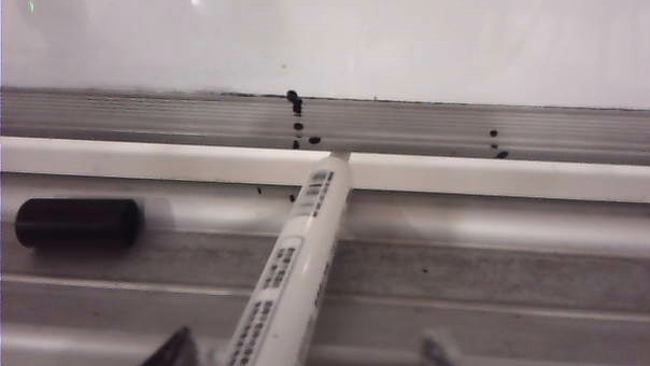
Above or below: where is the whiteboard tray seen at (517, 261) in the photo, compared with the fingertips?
above

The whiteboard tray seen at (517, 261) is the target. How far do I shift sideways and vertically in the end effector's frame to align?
right 57 millimetres; down 22 millimetres

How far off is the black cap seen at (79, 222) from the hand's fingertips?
around 90 millimetres

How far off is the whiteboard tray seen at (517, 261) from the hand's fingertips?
around 77 millimetres

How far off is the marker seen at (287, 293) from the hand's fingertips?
around 11 millimetres

